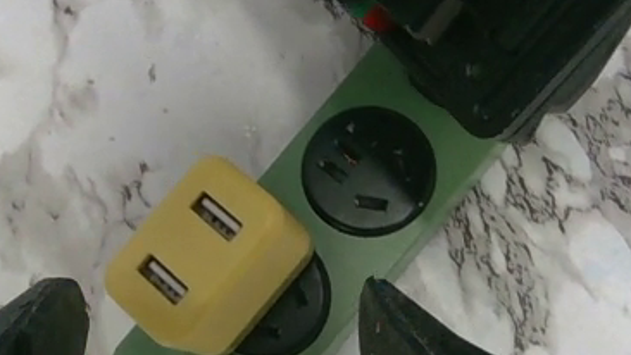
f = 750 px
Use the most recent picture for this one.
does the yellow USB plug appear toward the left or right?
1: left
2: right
1
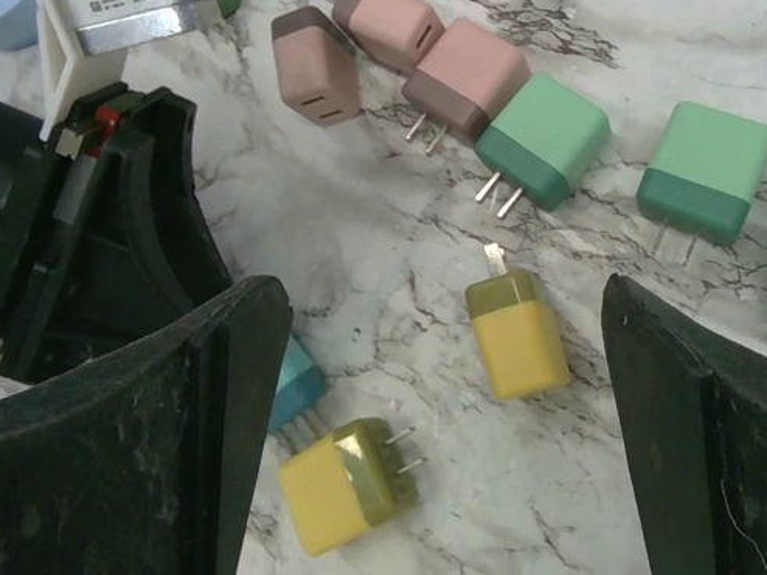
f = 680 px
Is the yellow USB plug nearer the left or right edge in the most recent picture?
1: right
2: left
1
